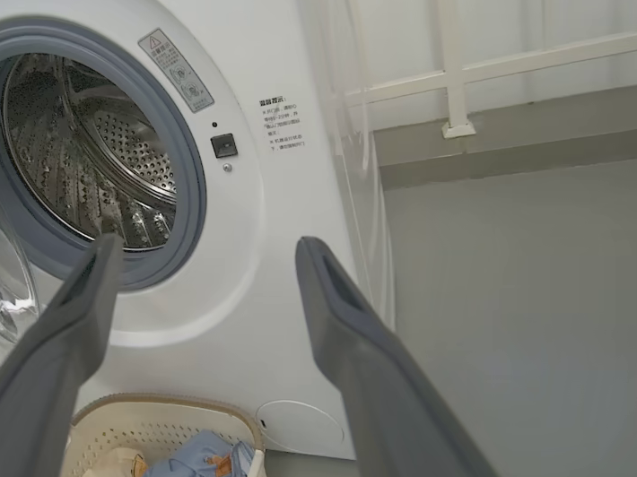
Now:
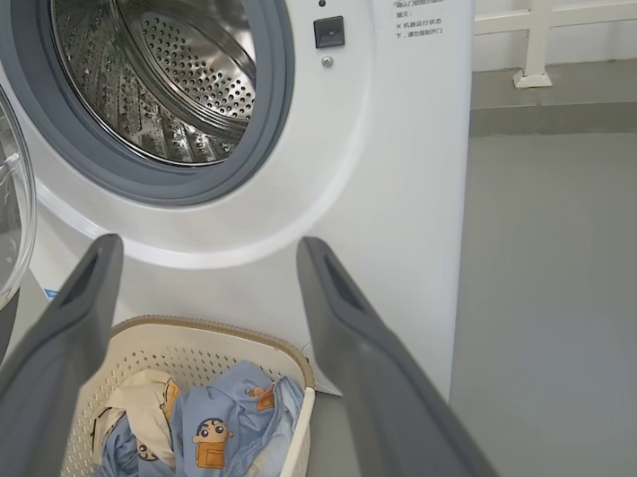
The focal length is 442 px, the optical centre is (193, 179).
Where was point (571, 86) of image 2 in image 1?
[494, 132]
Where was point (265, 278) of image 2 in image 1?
[216, 347]
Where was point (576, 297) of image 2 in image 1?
[509, 332]
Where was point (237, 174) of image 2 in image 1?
[174, 259]
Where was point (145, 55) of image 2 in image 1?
[101, 146]
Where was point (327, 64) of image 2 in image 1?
[228, 169]
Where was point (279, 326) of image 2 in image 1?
[231, 393]
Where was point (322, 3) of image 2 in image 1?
[214, 124]
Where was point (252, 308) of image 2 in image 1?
[206, 379]
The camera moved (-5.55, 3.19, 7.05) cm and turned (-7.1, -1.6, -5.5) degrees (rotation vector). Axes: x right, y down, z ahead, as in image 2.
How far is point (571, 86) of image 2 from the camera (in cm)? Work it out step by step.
Match in image 1: (494, 132)
Lens distortion: too large to triangulate
Depth by eye ≈ 89.6 cm
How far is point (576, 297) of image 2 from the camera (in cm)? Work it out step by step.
Match in image 1: (509, 332)
Lens distortion: too large to triangulate
Depth by eye ≈ 58.5 cm
